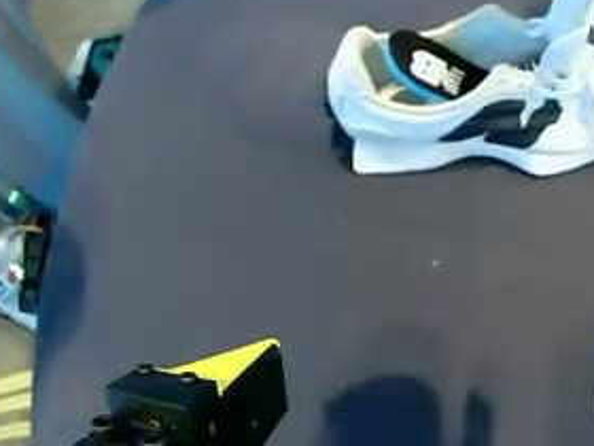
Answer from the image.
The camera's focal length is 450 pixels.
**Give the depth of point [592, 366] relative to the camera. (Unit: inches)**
approximately 11.3 in

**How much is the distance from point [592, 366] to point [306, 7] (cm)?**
approximately 44.9 cm

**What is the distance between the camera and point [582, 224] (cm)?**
approximately 31.9 cm

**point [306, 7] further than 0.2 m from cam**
yes

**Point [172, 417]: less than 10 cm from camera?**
yes

